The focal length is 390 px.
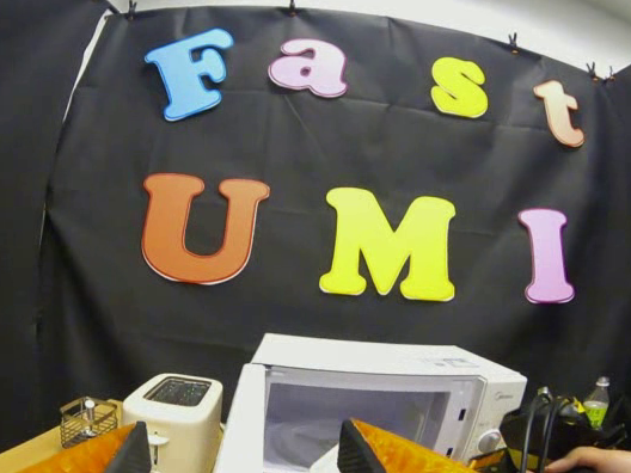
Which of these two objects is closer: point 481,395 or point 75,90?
point 481,395

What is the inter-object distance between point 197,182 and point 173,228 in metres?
0.141

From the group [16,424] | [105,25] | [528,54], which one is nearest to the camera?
[16,424]

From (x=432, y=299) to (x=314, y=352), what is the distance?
0.425 meters

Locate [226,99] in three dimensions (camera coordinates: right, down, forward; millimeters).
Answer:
(-223, -417, 937)

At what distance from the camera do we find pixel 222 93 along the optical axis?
3.076ft

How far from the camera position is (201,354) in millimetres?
790

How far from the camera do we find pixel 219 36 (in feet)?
3.192

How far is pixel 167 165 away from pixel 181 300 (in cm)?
37.9

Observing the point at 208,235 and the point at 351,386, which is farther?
the point at 208,235

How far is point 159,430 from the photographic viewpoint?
382mm

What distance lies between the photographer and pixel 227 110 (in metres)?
0.931

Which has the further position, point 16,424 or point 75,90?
point 75,90

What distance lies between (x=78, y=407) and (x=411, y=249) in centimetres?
78.8

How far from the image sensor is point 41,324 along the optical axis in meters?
0.718

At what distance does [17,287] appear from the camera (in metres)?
0.663

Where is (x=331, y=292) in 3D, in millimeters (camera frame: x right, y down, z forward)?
(38, 143, 860)

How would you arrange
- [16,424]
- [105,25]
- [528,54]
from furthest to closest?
[528,54]
[105,25]
[16,424]

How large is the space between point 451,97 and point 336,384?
942mm

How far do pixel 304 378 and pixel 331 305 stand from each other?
0.412 metres

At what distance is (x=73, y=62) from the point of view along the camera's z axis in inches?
31.60

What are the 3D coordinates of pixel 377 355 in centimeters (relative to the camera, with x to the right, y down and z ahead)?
(10.2, 21.1, 57.5)

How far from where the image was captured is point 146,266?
81.4 cm
